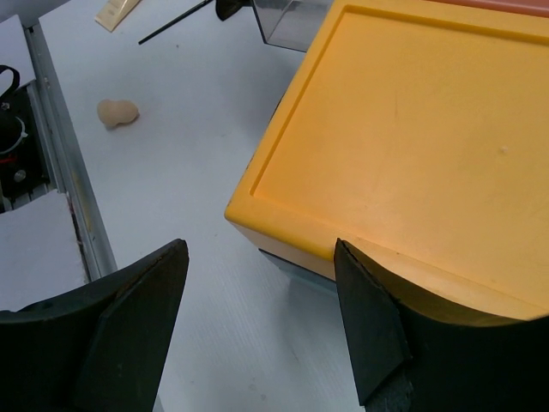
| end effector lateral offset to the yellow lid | 7.0 cm to the right |
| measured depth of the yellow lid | 16.6 cm |
